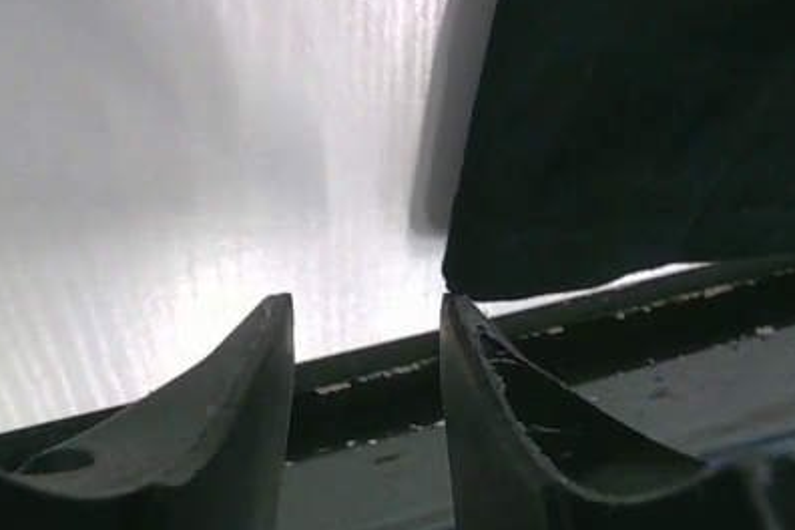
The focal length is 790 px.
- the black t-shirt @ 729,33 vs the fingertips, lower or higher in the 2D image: Higher.
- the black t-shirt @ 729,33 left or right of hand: Right.
